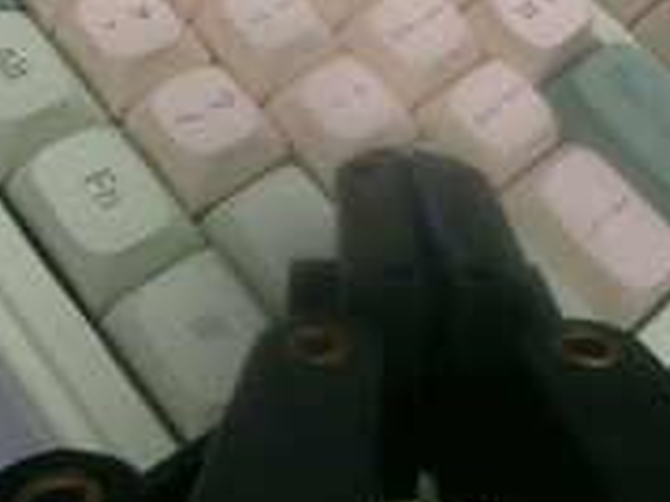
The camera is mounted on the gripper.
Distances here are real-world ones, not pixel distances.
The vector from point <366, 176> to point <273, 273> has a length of 0.020 m.
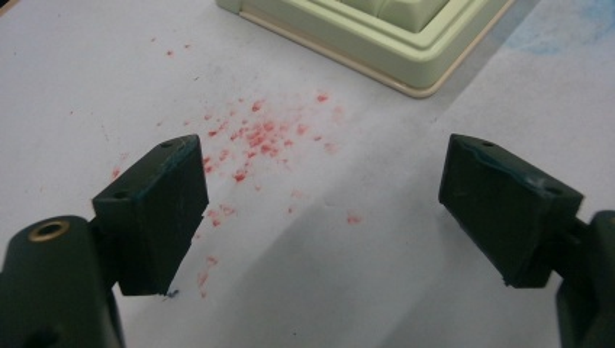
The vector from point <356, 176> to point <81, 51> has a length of 0.224 m.
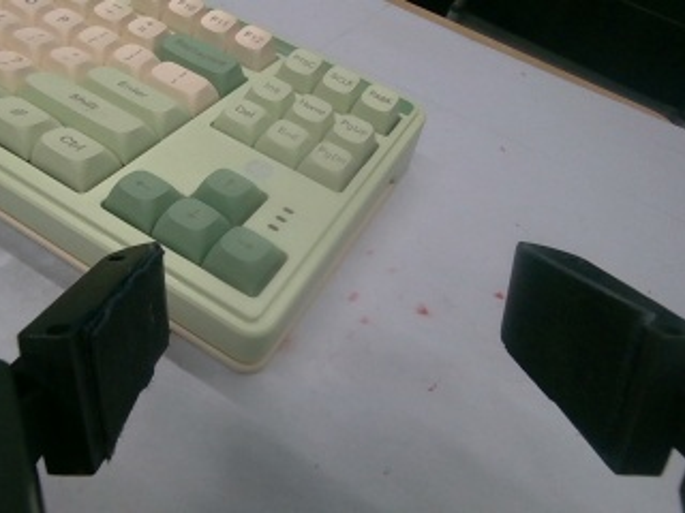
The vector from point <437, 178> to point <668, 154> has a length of 0.220 m.
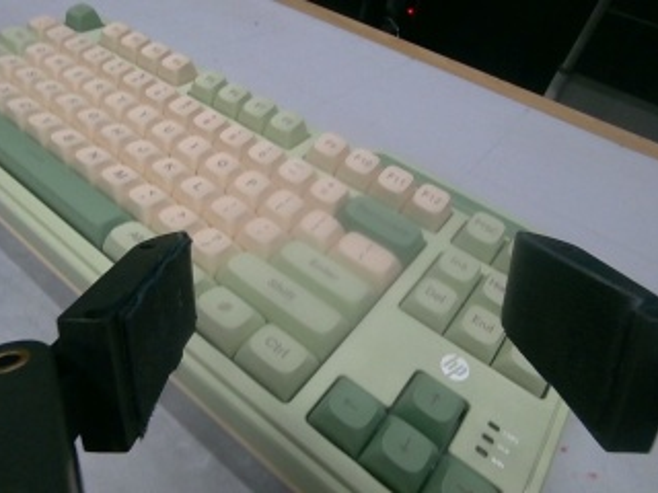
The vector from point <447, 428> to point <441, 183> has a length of 0.128 m.
